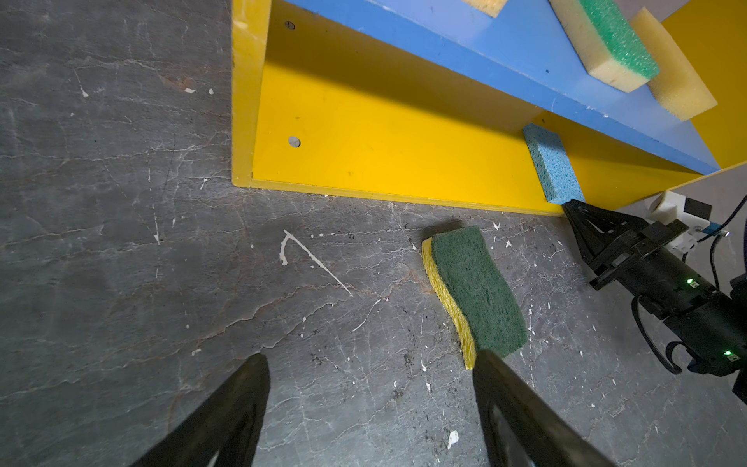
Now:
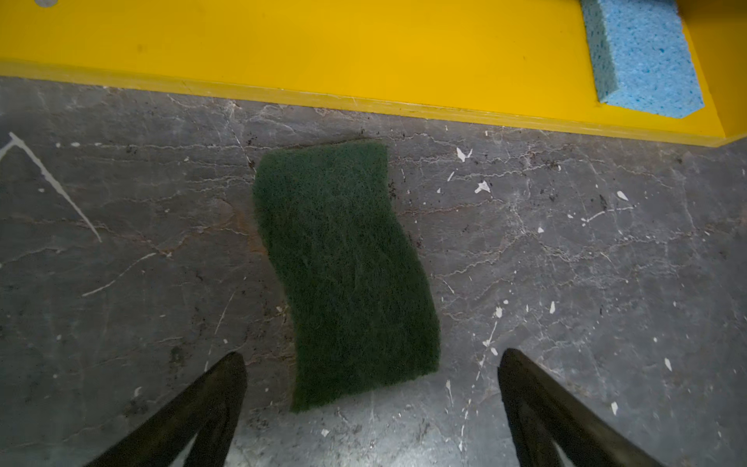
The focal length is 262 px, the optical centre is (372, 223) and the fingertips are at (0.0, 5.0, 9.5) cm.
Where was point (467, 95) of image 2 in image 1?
[495, 196]
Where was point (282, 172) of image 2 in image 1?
[444, 246]
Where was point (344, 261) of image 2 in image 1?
[482, 291]
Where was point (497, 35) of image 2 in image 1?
[499, 164]
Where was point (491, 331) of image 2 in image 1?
[529, 322]
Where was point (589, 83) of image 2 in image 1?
[540, 190]
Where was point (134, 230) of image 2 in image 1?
[366, 287]
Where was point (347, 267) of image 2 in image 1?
[485, 294]
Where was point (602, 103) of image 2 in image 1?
[549, 202]
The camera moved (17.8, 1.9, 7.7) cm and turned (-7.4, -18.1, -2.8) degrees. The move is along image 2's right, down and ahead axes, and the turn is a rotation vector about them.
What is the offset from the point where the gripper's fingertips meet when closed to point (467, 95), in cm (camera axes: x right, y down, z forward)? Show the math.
In image 1: (495, 196)
Lens distortion: small
Corrected for the turn = (495, 196) rotated by (7.4, 18.1, 2.8) degrees = (626, 160)
Shift in x = 626 - 467 = 159 px
Pixels from centre = 626 - 372 = 254 px
Depth = (focal length * move right - pixels from centre * move ahead) / shift = (262 * 17.8 - 254 * 7.7) / 159 = (4663.6 - 1955.8) / 159 = 2707.8 / 159 = 17.0 cm
Right of the camera ~ 6.1 cm
Down from the camera ~ -7.8 cm
Offset = (right, down, depth) - fingertips = (6.1, -7.8, 17.0) - (0.0, 5.0, 9.5) = (6.1, -12.8, 7.5) cm
Would the fingertips close on that exact spot? no
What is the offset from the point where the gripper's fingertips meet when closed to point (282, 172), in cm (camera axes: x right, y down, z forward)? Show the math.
In image 1: (444, 246)
Lens distortion: small
Corrected for the turn = (444, 246) rotated by (7.4, 18.1, 2.8) degrees = (544, 219)
Shift in x = 544 - 282 = 262 px
Pixels from centre = 544 - 372 = 172 px
Depth = (focal length * move right - pixels from centre * move ahead) / shift = (262 * 17.8 - 172 * 7.7) / 262 = (4663.6 - 1324.4) / 262 = 3339.2 / 262 = 12.7 cm
Right of the camera ~ -4.4 cm
Down from the camera ~ -2.3 cm
Offset = (right, down, depth) - fingertips = (-4.4, -2.3, 12.7) - (0.0, 5.0, 9.5) = (-4.4, -7.3, 3.2) cm
Would the fingertips close on that exact spot? no
